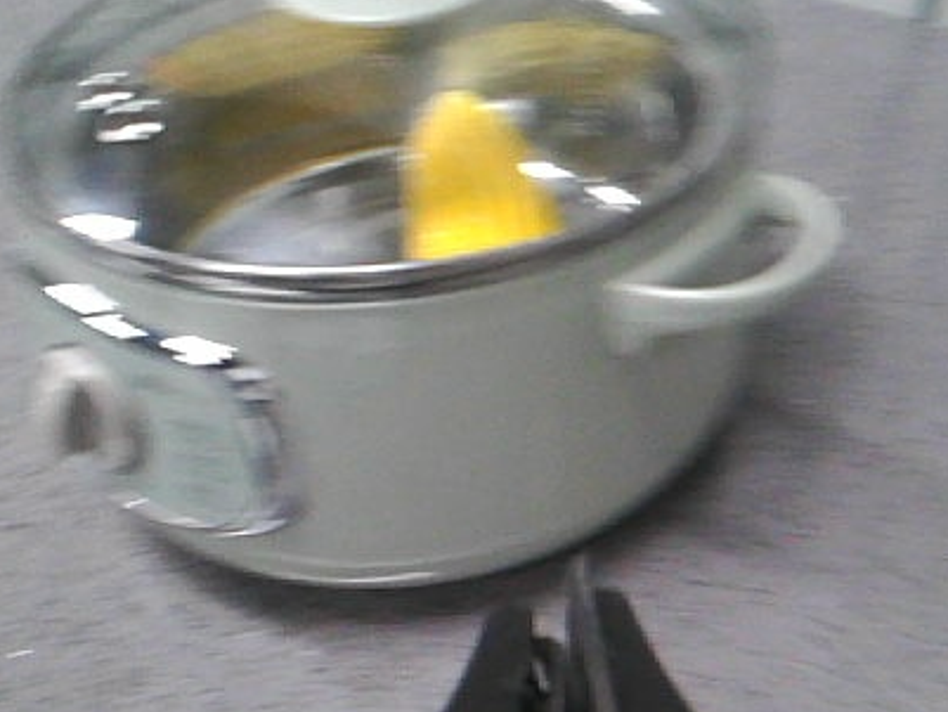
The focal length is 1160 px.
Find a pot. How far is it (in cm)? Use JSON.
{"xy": [322, 398], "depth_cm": 31.0}
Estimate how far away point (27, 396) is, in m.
0.47
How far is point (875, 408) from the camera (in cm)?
44.9
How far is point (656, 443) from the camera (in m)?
0.36
